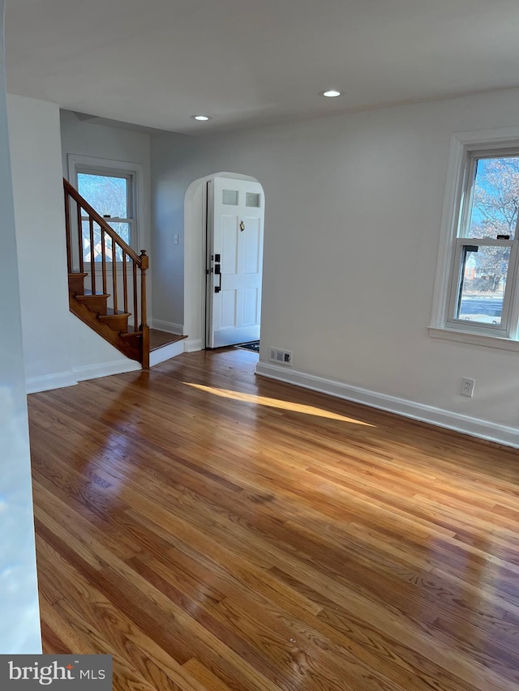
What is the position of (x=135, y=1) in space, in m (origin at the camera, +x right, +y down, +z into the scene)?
(-0.55, -1.53, 2.21)

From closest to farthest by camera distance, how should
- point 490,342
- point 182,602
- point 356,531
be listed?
1. point 182,602
2. point 356,531
3. point 490,342

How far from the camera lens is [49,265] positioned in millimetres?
4344

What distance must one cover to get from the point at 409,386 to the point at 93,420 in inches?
100

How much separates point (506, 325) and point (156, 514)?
2722mm

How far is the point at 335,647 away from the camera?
177 cm

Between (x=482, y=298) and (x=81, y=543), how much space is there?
3.13 metres

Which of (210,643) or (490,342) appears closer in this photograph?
(210,643)

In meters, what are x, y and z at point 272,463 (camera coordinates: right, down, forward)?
(0.09, 0.76, 3.19)

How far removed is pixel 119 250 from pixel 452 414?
4470 millimetres

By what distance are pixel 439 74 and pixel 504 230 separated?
1160 mm

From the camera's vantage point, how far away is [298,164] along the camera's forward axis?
15.1ft

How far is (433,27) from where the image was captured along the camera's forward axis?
239 cm

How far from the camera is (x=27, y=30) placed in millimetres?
2600

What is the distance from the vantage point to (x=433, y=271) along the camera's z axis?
385 centimetres

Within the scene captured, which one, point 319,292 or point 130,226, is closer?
point 319,292

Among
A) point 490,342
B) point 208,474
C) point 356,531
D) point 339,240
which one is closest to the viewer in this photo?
point 356,531

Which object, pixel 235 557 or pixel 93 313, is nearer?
pixel 235 557

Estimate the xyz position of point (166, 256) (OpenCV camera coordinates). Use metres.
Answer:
(-1.17, -1.13, 6.27)

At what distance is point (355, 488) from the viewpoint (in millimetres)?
2916

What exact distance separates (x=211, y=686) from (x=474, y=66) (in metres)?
3.34

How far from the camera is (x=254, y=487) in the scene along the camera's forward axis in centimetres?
288

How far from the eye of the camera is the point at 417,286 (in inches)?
156
